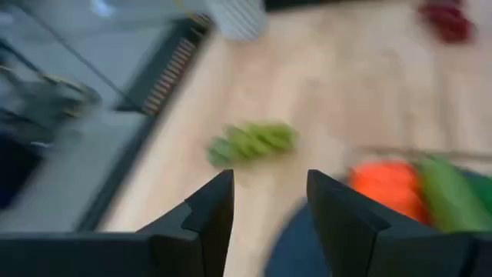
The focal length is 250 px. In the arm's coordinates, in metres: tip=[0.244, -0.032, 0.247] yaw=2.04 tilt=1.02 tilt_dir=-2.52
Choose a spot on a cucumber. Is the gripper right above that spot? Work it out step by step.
Cucumber: at (460, 215)
Going straight down, the gripper lands: below the image
Offset right in the image ≈ 0.122 m
Offset up in the image ≈ 0.015 m
Image right, in the arm's axes = (cos(yaw), sin(yaw)) = (cos(2.04), sin(2.04)) = (-0.452, 0.892)
Image up, in the arm's axes = (-sin(yaw), cos(yaw)) = (-0.892, -0.452)
Move = offset right * image right + offset up * image up = 0.122 * (-0.452, 0.892) + 0.015 * (-0.892, -0.452) = (-0.069, 0.102) m
Goal = tip + move = (0.244, -0.032) + (-0.069, 0.102) = (0.175, 0.070) m
Distance to move = sqrt((-0.069)^2 + 0.102^2) = 0.123 m
Lined up (within 0.02 m)? 0.123 >= 0.02, so no
